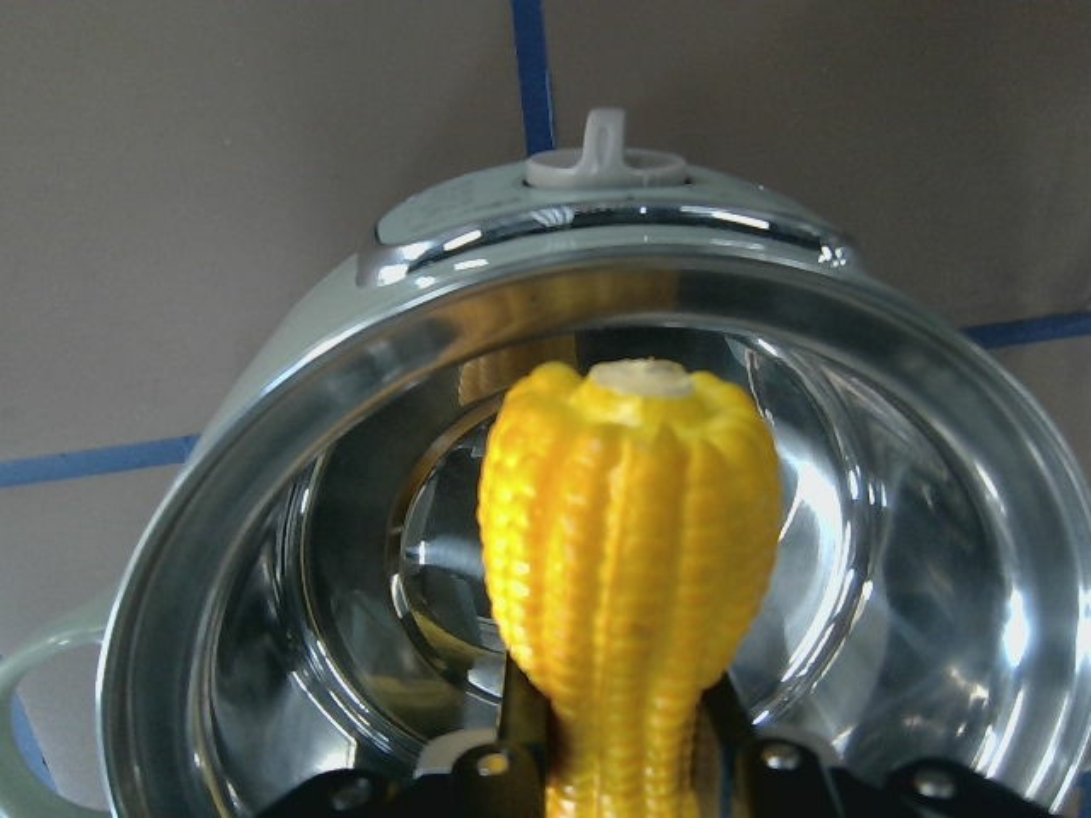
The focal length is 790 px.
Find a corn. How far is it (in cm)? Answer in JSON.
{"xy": [631, 498], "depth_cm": 11.2}
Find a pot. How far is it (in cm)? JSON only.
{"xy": [300, 629], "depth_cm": 24.3}
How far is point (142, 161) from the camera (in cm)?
25.8
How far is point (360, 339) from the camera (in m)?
0.152
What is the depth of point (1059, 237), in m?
0.295
